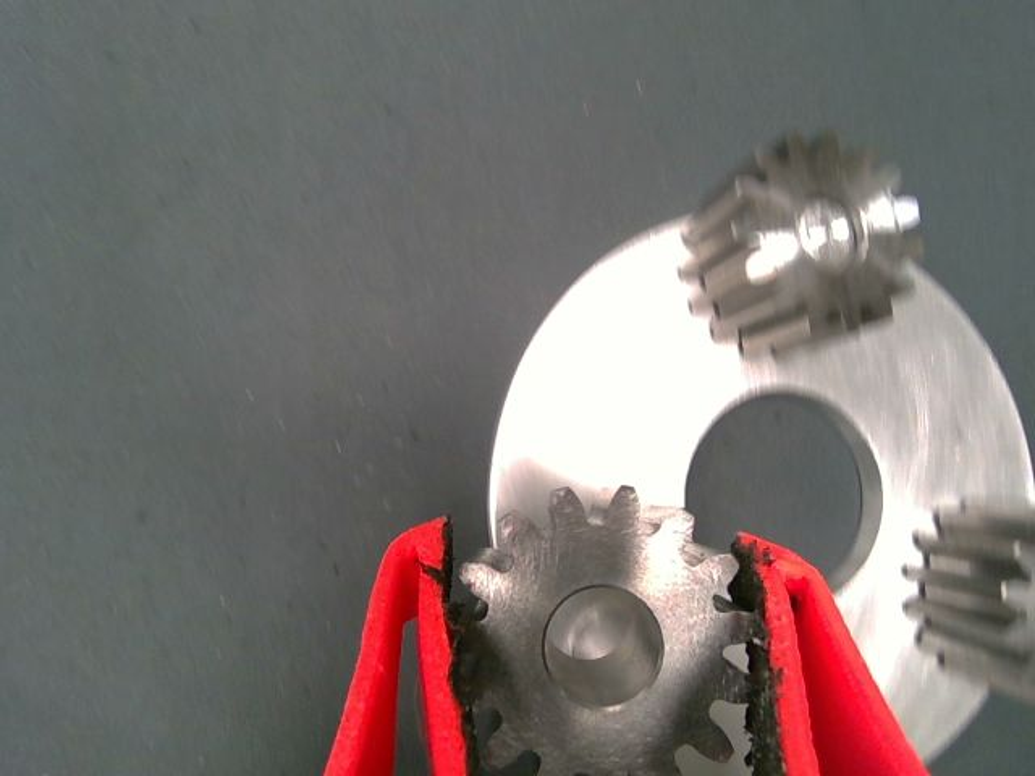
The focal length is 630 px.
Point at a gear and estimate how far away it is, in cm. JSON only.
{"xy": [802, 249], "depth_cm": 12.6}
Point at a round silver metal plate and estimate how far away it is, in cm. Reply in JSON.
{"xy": [623, 383], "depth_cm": 14.5}
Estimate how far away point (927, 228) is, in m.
0.174
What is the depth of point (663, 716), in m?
0.077
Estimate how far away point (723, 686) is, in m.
0.078
